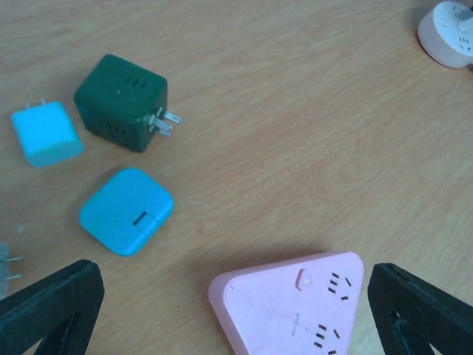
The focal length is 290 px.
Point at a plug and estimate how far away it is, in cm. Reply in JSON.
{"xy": [120, 100], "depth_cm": 22.9}
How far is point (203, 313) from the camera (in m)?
0.237
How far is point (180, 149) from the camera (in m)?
0.287
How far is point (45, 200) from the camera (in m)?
0.241
